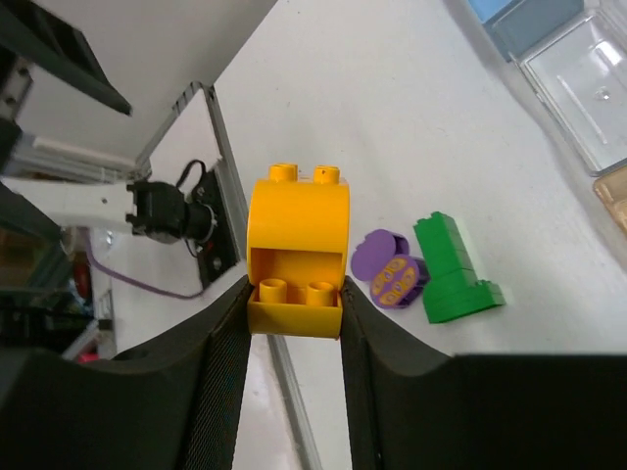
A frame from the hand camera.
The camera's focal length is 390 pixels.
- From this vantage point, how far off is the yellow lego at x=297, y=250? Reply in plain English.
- About 5.2 inches from the camera.
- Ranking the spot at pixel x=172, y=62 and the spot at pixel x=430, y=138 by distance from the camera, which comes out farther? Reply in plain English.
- Farther: the spot at pixel x=172, y=62
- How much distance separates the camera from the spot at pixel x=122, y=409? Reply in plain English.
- The camera is 2.0 inches from the spot at pixel x=122, y=409.
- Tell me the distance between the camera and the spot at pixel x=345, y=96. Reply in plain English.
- It's about 20.2 inches away.
